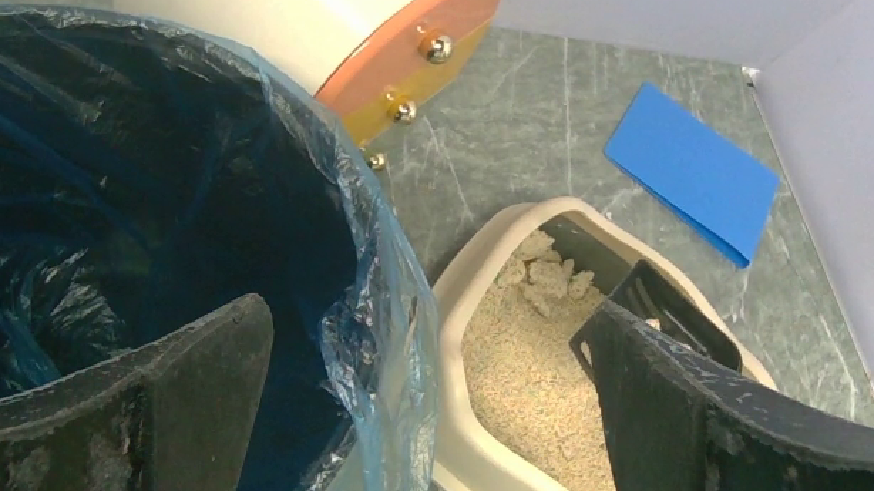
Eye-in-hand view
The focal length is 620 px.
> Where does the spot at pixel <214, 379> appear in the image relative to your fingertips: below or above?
below
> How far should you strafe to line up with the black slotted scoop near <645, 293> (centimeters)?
16.9 to the right
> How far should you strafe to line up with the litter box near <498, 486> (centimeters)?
3.8 to the right
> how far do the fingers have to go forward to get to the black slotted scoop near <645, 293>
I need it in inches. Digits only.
8.5
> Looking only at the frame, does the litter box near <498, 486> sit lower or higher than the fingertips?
lower
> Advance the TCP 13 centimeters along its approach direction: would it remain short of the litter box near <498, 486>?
no
